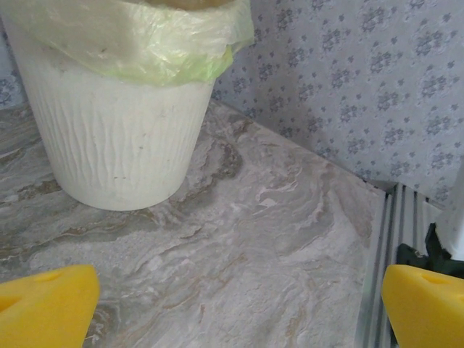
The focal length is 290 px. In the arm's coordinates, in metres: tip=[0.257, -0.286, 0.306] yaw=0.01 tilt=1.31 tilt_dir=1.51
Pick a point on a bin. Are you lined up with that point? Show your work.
Bin: at (108, 130)
Where the gripper would land, going straight down: below the image
Offset right in the image ≈ -0.120 m
Offset up in the image ≈ 0.221 m
Image right, in the arm's axes = (cos(yaw), sin(yaw)) = (cos(0.01), sin(0.01)) = (1.000, 0.010)
Image up, in the arm's axes = (-sin(yaw), cos(yaw)) = (-0.010, 1.000)
Move = offset right × image right + offset up × image up = -0.120 × (1.000, 0.010) + 0.221 × (-0.010, 1.000) = (-0.122, 0.220) m
Goal = tip + move = (0.257, -0.286) + (-0.122, 0.220) = (0.135, -0.066) m
Distance to move = √((-0.122)² + 0.220²) = 0.252 m
Lined up (within 0.02 m)? 0.252 ≥ 0.02, so no
